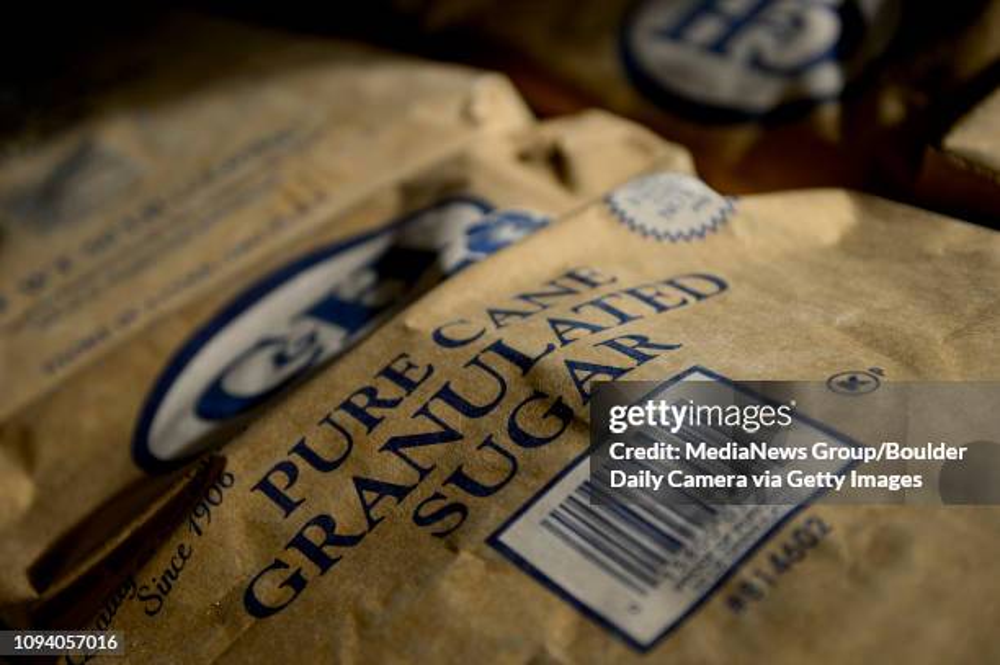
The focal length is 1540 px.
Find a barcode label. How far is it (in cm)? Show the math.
Location: (638, 541)
Edges: (504, 554), (840, 469)
Size in the image = √((840 − 504)² + (554 − 469)²) = 347 px
True size ≈ 5.5 cm
Distance = focal length × true size ÷ size in the image = 1540 × 5.5 ÷ 347 = 24.4 cm
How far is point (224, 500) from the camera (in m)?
0.275
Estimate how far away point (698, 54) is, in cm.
36.5
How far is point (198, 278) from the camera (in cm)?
35.8
